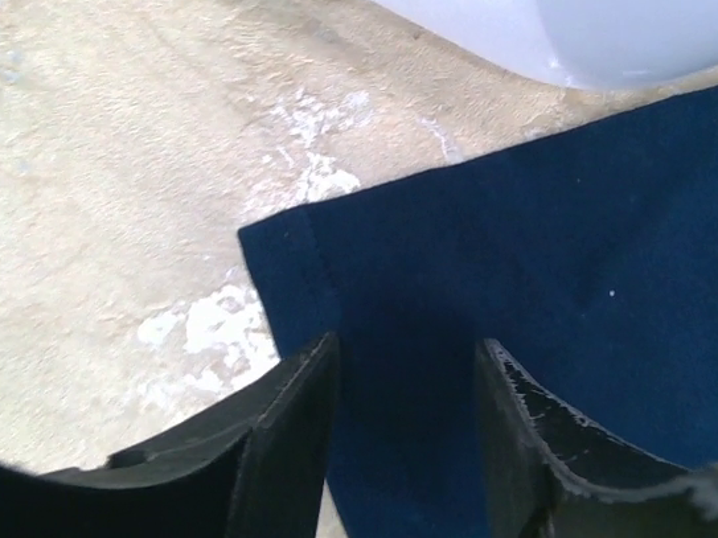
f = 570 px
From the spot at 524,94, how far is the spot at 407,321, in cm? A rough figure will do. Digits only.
7
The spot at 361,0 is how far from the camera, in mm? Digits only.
154
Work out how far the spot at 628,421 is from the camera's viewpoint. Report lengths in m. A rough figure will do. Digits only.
0.15
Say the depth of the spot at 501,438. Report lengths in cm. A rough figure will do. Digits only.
8
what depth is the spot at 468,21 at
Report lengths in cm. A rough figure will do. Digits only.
15
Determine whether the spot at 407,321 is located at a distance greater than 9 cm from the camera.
yes
